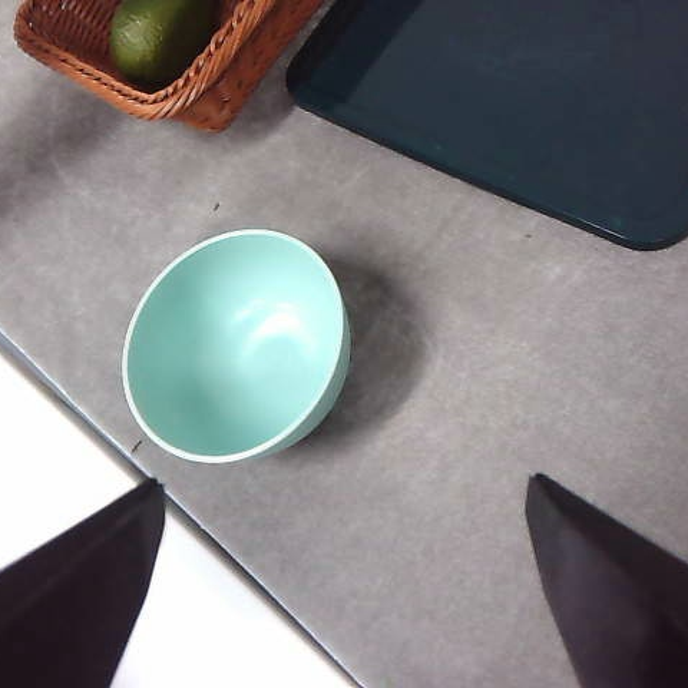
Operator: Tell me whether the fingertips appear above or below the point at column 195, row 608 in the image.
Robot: above
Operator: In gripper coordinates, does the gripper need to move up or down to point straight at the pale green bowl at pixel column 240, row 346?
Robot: down
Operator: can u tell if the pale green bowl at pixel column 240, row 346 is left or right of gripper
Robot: left
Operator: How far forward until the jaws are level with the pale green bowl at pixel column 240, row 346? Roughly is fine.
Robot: ~24cm
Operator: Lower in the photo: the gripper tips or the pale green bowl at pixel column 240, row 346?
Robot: the gripper tips
